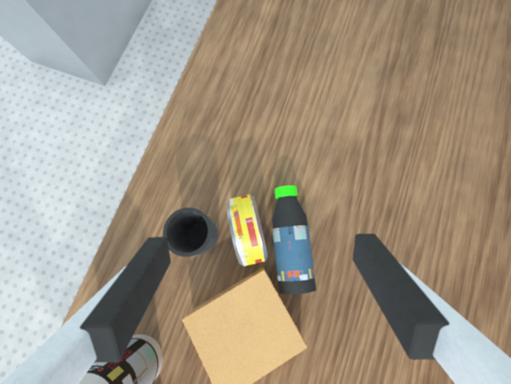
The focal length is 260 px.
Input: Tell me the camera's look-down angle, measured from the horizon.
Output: 77°
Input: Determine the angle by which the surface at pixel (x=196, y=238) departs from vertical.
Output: 90°
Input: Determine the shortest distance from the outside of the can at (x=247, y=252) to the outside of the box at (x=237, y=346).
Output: 0.9 cm
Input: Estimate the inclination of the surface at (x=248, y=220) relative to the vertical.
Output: 82°
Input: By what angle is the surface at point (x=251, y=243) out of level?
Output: 27°
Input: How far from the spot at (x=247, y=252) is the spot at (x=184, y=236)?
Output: 10.5 cm
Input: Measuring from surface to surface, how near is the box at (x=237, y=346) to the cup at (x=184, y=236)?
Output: 5.3 cm
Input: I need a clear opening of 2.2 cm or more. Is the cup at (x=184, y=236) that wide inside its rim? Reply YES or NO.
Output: YES
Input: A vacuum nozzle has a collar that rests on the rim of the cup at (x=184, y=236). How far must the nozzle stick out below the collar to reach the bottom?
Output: 7.9 cm
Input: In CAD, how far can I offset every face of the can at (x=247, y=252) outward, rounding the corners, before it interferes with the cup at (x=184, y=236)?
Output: 1.9 cm
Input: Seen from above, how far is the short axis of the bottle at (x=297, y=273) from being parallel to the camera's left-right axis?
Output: 3°
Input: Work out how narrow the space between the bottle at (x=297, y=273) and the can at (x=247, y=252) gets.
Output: 1.2 cm
